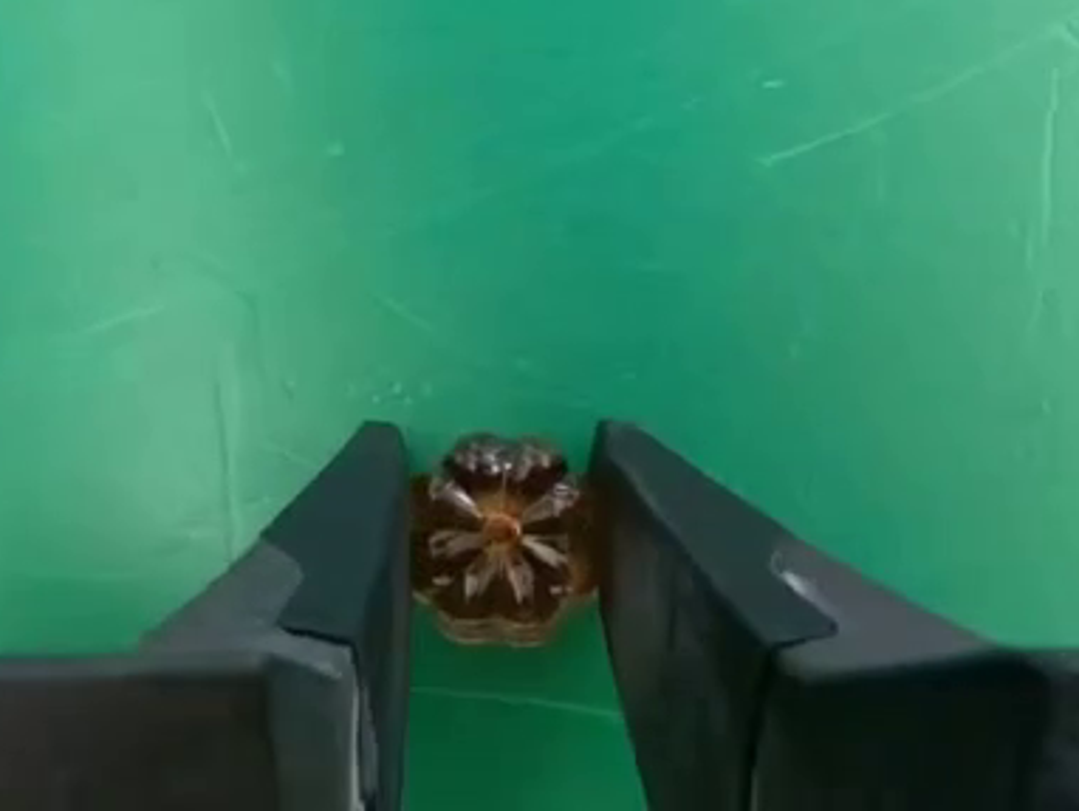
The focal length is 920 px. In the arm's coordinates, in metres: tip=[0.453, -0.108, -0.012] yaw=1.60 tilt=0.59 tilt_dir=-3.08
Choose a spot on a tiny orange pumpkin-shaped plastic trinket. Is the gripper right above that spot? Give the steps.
Tiny orange pumpkin-shaped plastic trinket: at (501, 512)
Spot straight below the gripper: (502, 471)
Error right in the picture ≈ -0.002 m
Error up in the picture ≈ -0.005 m
Picture right, in the arm's axes = (cos(yaw), sin(yaw)) = (cos(1.60), sin(1.60)) = (-0.029, 1.000)
Picture up, in the arm's axes = (-sin(yaw), cos(yaw)) = (-1.000, -0.029)
Move = error right * picture right + error up * picture up = -0.002 * (-0.029, 1.000) + (-0.005) * (-1.000, -0.029) = (0.005, -0.002) m
New position = tip + move = (0.453, -0.108) + (0.005, -0.002) = (0.458, -0.110) m
Length of the move = sqrt(0.005^2 + (-0.002)^2) = 0.005 m
Lined up (within 0.02 m)? 0.005 < 0.02, so yes
